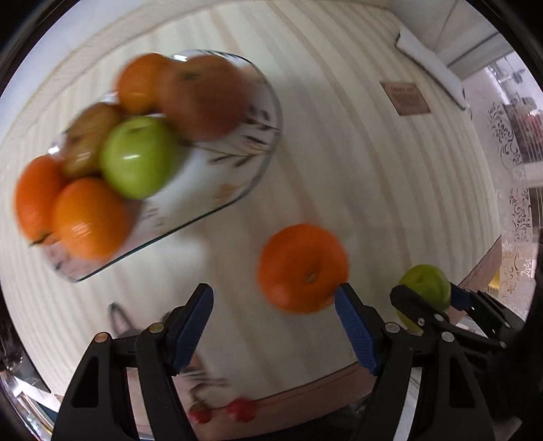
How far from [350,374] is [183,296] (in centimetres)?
18.5

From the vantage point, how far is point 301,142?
0.542ft

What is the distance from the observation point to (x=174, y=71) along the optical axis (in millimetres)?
90

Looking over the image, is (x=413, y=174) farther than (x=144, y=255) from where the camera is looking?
Yes

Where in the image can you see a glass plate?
(258, 163)

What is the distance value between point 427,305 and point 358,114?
17.7 cm

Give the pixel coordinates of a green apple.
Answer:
(139, 156)

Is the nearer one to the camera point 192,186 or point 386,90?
point 192,186

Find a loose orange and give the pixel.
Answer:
(301, 267)

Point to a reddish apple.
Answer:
[204, 97]

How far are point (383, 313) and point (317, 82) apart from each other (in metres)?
0.239

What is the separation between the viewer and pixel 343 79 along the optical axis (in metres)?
0.169

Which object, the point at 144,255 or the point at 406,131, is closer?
the point at 144,255

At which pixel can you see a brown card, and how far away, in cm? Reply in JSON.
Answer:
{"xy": [406, 99], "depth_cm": 17.6}

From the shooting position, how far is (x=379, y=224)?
6.77 inches

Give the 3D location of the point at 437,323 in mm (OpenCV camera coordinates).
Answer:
(88, 49, 76)

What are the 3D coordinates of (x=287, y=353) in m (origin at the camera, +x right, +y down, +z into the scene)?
(0.014, 0.112, 0.166)

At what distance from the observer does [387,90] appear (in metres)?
0.174

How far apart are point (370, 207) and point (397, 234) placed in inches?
1.59

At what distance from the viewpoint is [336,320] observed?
16.9 cm

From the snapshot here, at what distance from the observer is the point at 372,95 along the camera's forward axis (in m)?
0.172

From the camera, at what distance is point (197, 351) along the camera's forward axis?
15.9 cm
